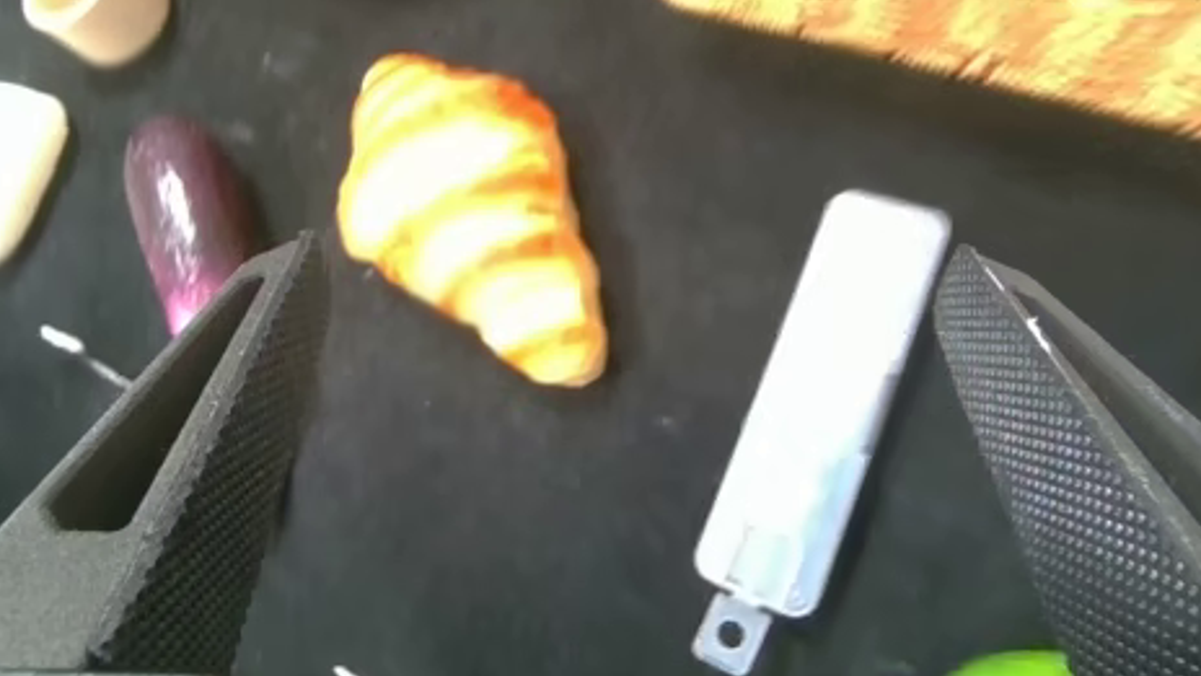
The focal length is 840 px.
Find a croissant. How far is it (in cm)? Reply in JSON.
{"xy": [456, 208], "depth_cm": 27.2}
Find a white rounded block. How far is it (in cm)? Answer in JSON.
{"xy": [1, 133], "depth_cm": 39.8}
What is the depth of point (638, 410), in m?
0.275
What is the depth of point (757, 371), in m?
0.266
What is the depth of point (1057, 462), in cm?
9.2
